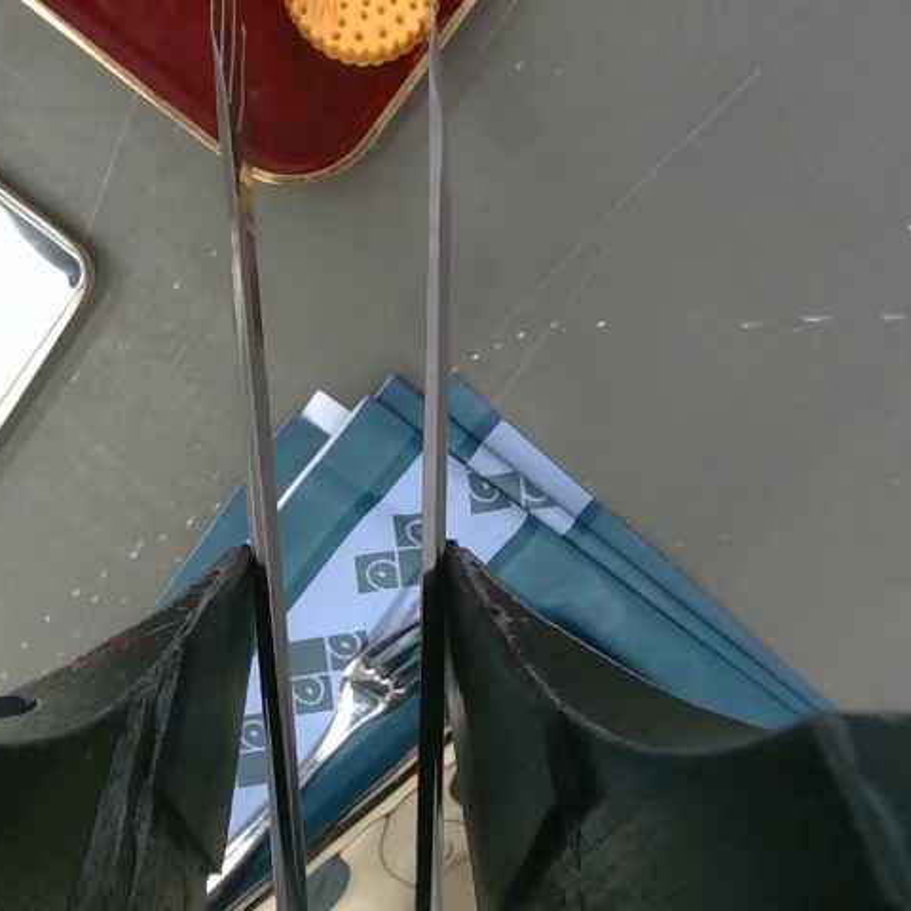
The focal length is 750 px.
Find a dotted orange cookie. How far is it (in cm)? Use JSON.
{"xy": [365, 33], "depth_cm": 22.0}
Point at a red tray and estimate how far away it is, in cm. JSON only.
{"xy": [319, 112], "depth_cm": 23.5}
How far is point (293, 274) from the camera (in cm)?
25.0
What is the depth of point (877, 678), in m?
0.287
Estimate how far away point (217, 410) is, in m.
0.260
